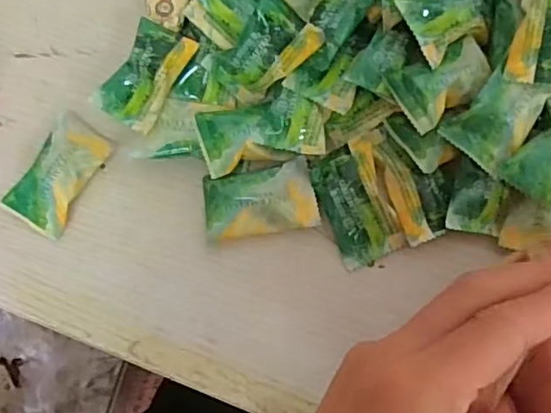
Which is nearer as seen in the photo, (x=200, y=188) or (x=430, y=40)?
(x=430, y=40)

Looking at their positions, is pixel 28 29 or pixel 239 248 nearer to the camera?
pixel 239 248

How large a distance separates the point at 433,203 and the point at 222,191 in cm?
11.8

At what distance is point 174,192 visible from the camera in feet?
1.148

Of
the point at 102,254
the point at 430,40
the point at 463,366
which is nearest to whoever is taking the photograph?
the point at 463,366

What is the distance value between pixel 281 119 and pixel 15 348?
0.392 metres

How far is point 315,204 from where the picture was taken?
33.1 centimetres

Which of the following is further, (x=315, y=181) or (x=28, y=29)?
(x=28, y=29)

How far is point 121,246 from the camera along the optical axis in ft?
1.130

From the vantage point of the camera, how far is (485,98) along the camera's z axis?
1.011 feet

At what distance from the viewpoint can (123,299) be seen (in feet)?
1.105

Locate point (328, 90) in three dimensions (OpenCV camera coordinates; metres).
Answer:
(0.030, -0.065, 0.329)

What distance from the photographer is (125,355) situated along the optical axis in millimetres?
328

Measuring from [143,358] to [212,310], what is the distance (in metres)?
0.047

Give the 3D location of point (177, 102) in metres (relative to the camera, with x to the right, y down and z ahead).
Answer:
(-0.058, -0.062, 0.344)

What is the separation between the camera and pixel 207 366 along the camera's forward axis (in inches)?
12.94

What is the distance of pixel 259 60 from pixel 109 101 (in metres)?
0.090

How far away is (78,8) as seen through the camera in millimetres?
374

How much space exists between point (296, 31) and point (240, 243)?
0.402ft

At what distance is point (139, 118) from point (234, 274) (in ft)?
0.345

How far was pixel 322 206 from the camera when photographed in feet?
1.095

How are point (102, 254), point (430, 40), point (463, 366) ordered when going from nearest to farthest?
point (463, 366), point (430, 40), point (102, 254)

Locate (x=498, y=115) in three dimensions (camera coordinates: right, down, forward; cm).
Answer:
(11.7, -4.8, 30.8)
